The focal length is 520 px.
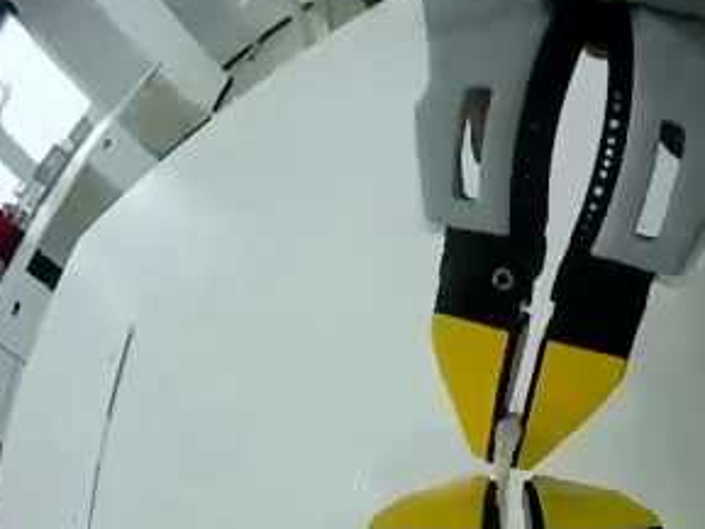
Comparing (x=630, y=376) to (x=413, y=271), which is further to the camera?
(x=413, y=271)

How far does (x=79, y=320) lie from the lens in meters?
0.839

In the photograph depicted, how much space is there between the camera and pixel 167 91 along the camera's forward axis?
12.579ft

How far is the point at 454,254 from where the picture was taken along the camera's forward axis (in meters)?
0.134

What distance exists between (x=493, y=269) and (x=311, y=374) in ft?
0.738

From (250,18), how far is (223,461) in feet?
15.670

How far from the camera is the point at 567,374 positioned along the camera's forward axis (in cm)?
12.6

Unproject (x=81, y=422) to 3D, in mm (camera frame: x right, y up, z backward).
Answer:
(-371, -203, -595)

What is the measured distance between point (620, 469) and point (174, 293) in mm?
503

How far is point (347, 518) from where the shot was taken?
25.4 cm

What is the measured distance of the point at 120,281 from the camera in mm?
755

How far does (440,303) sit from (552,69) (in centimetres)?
6.9

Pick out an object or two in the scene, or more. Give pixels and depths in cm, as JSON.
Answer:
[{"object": "white desk", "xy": [250, 381], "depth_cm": 37.8}, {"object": "zip bag", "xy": [506, 435], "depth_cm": 14.1}]

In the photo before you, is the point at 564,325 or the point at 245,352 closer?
the point at 564,325

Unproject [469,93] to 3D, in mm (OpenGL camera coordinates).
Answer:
(27, 41, -117)

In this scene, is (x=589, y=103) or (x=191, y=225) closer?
(x=589, y=103)

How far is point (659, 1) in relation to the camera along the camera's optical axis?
8.1cm

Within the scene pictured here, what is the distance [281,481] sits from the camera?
301 millimetres
